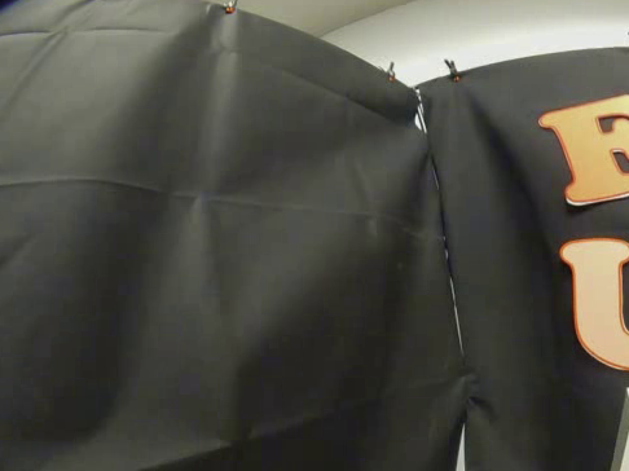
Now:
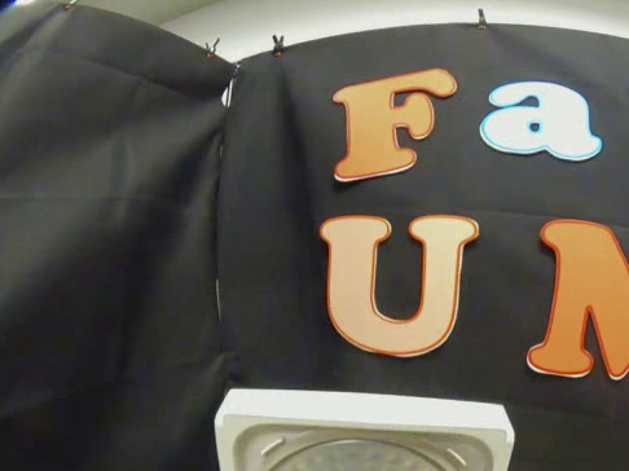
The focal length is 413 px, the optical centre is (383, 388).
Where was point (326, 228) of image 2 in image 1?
[566, 251]
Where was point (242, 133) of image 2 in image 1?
[450, 159]
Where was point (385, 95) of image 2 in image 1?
[590, 120]
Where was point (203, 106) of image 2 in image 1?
[404, 130]
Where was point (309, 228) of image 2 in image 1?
[545, 251]
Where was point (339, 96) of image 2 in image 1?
[545, 121]
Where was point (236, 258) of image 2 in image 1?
[473, 281]
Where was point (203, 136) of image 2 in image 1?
[417, 160]
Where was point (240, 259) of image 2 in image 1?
[478, 282]
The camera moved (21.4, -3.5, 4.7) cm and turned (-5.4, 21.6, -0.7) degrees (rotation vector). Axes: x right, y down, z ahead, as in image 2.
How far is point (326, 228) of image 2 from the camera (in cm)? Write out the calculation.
In image 1: (566, 251)
Lens distortion: too large to triangulate
Depth by eye ≈ 80.7 cm
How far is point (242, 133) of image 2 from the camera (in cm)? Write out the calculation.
In image 1: (450, 159)
Lens distortion: too large to triangulate
Depth by eye ≈ 81.4 cm
